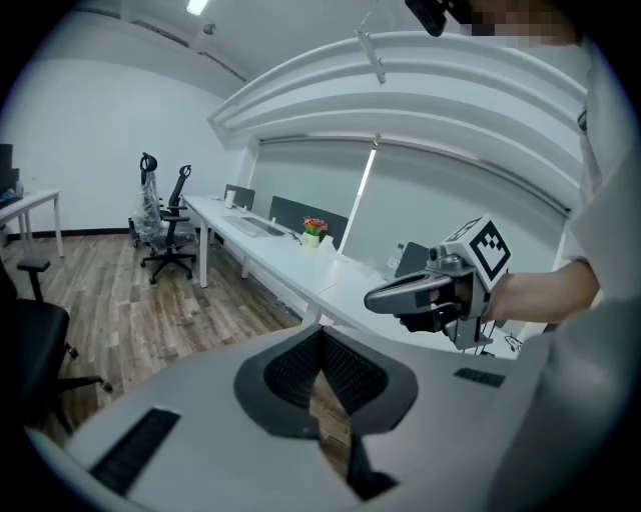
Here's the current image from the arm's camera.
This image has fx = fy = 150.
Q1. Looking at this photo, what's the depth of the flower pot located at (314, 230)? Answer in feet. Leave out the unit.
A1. 3.3

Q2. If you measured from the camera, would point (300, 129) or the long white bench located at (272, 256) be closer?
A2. long white bench located at (272, 256)

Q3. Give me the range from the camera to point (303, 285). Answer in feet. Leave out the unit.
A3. 1.7

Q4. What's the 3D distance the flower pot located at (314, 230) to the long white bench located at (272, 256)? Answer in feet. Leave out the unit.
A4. 1.3

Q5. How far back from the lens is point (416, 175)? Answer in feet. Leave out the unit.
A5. 3.2

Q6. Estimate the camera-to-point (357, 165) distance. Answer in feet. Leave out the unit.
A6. 4.0

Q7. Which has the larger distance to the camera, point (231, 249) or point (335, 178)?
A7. point (231, 249)

